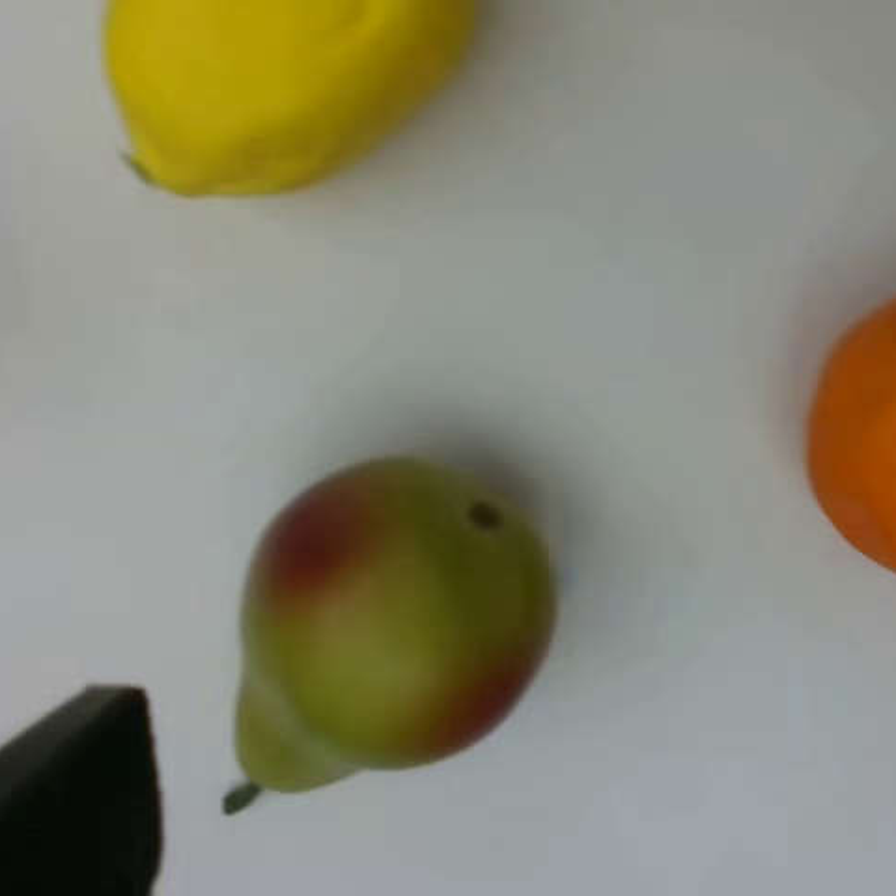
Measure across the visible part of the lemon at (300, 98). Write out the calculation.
Real size: about 6.3 cm
Edge pixels: (118, 98), (428, 98)
Size in pixels = 428 - 118 = 310 px
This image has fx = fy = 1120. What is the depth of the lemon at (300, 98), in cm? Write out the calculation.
Depth = focal length * real size / size in pixels = 1120 * 6.3 / 310 = 22.8 cm
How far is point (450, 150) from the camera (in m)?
0.28
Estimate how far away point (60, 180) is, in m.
0.28
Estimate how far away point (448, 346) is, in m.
0.29
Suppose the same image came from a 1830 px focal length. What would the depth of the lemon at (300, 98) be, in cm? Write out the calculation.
Depth = focal length * real size / size in pixels = 1830 * 6.3 / 310 = 37.2 cm
